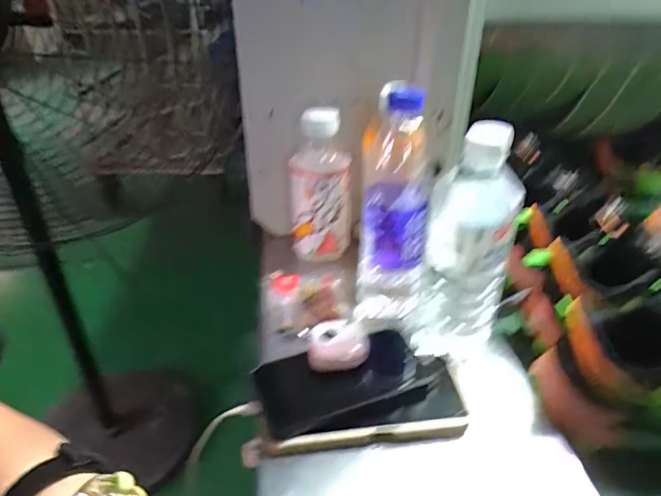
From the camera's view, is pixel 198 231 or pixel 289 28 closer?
pixel 289 28

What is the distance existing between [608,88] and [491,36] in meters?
0.200

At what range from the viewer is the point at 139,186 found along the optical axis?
4.765ft

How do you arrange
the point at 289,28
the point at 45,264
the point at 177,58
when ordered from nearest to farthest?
the point at 289,28
the point at 45,264
the point at 177,58

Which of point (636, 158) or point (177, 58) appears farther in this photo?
point (177, 58)

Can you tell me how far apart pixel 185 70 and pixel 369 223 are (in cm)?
165.3

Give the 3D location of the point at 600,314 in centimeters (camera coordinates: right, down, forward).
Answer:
(23.3, 5.8, 40.5)

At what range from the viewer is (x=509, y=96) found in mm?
608

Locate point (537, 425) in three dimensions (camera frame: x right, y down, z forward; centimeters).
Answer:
(16.9, 14.5, 38.2)

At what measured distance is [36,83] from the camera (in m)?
0.576

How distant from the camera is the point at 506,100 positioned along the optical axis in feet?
2.021

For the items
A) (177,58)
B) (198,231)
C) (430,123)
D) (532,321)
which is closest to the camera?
(532,321)

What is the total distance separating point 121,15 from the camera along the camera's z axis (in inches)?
59.22

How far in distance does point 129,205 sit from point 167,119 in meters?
0.543

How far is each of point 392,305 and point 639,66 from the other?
42.4 cm

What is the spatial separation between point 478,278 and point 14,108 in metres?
0.716

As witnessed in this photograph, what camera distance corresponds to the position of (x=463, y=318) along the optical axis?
1.387ft

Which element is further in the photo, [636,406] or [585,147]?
[585,147]

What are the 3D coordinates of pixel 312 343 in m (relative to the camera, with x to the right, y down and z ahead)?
(-0.016, 0.081, 0.400)

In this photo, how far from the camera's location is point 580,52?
1.820ft

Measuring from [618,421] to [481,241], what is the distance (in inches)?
7.23

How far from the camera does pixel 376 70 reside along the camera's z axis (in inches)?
26.27

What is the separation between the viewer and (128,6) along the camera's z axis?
1503mm
